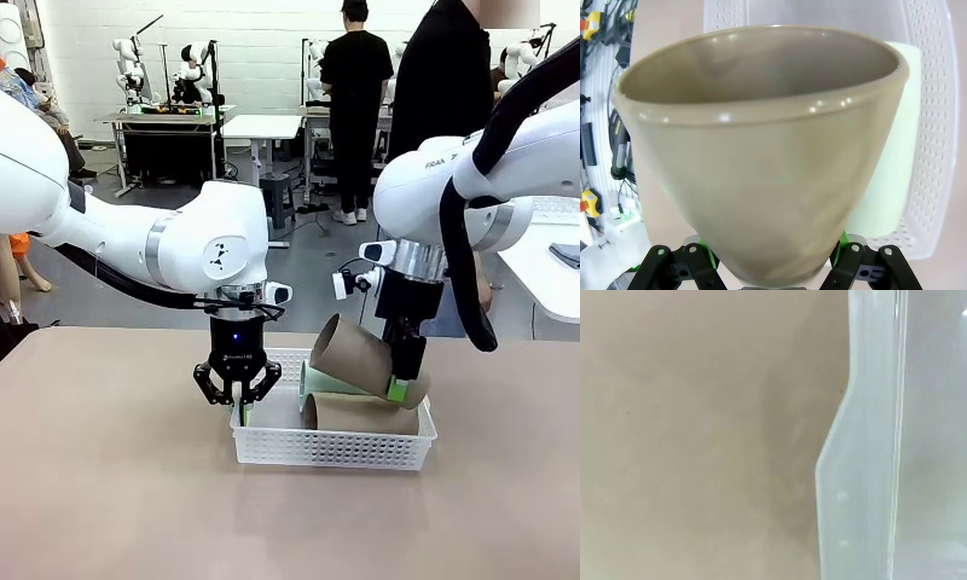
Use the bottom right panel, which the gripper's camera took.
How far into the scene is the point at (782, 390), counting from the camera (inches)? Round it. 6
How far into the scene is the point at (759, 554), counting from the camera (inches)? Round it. 7
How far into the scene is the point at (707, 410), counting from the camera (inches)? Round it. 6
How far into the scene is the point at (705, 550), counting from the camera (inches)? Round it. 8
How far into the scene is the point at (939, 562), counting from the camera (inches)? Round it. 7
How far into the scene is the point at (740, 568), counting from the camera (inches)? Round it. 8
